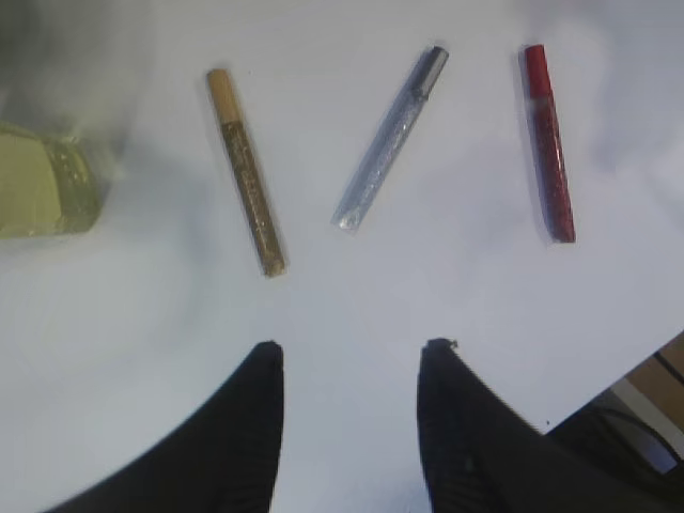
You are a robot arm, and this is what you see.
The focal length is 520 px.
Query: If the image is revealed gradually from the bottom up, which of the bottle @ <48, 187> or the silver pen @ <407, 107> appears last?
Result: the silver pen
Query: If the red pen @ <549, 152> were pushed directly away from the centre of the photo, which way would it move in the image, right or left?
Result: right
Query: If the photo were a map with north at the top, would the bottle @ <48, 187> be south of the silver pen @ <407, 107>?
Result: yes
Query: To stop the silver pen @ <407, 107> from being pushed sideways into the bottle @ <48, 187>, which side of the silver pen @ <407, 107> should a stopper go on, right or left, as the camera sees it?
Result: left
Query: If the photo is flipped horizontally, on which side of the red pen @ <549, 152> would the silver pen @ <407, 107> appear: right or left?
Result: right
